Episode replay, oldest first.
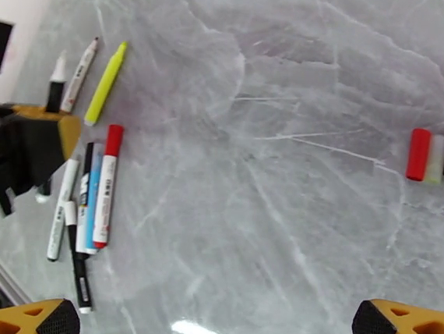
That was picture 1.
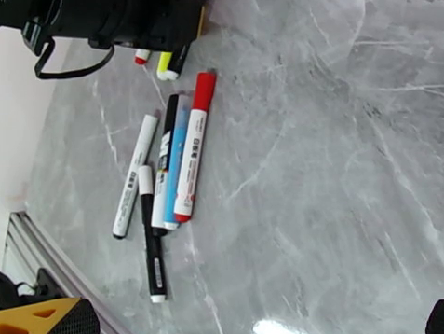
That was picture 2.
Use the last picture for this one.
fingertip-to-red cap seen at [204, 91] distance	30.9 cm
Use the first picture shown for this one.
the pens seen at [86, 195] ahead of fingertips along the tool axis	25.9 cm
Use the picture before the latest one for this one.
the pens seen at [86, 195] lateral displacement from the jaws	left: 15.7 cm
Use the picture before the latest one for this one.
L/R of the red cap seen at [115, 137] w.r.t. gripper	left
